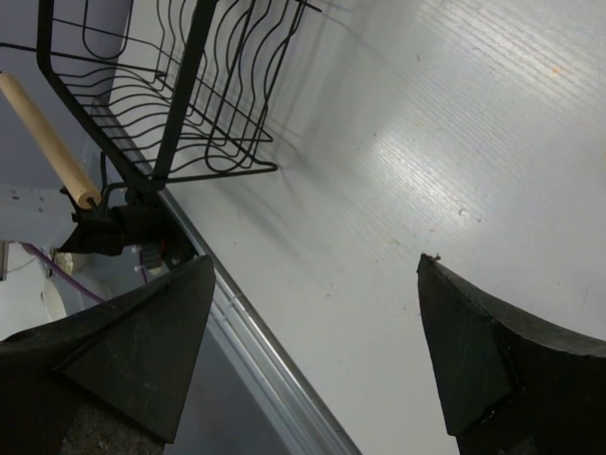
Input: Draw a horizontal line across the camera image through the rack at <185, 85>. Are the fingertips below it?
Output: Yes
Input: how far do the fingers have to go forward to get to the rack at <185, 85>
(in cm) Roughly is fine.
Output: 18 cm
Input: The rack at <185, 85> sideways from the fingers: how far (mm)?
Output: Left 104 mm
